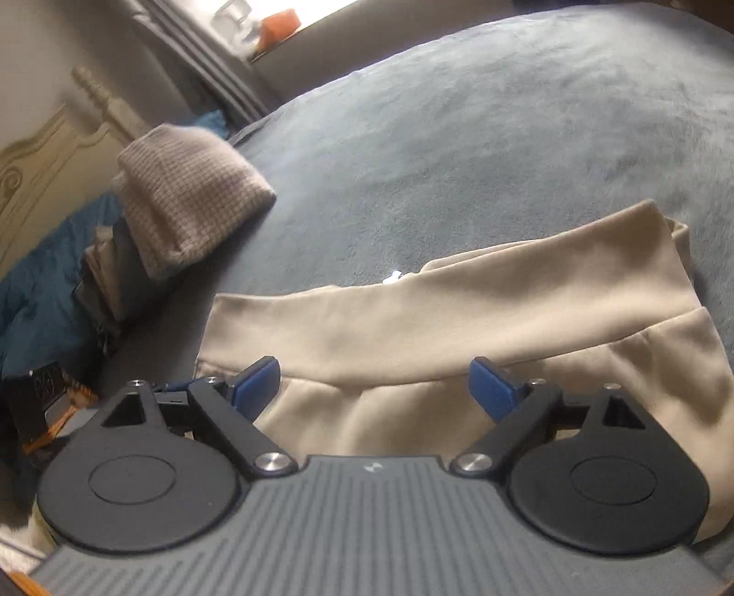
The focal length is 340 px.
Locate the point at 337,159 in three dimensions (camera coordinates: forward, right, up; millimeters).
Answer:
(514, -53, 193)

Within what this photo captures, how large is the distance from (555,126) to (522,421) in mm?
400

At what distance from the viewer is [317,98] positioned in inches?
30.20

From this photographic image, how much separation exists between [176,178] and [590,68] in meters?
0.72

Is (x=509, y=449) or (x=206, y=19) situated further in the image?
(x=206, y=19)

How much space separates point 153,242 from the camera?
0.47 meters

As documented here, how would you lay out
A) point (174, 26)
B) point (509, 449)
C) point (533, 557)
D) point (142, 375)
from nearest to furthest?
1. point (533, 557)
2. point (509, 449)
3. point (142, 375)
4. point (174, 26)

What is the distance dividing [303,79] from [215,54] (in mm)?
477

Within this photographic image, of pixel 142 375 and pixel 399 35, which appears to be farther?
pixel 399 35

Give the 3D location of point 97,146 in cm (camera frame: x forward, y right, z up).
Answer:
(103.5, -117.7, 58.8)

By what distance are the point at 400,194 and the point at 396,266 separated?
10.6 cm

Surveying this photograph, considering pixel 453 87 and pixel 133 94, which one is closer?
pixel 453 87

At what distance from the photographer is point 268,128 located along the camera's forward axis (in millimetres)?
795

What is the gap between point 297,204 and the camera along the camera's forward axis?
1.588 feet

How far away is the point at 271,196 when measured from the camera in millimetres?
540

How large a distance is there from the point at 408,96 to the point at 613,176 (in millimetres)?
403

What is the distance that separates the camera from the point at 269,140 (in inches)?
28.83

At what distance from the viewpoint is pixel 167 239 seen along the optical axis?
1.585 ft

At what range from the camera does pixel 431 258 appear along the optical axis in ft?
1.02

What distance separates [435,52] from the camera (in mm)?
643

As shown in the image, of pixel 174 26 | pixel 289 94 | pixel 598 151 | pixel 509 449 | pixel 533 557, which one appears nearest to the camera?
pixel 533 557

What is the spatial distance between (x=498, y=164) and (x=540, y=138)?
2.69 inches

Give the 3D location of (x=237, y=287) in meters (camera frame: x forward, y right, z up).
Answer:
(0.433, -0.177, -0.006)
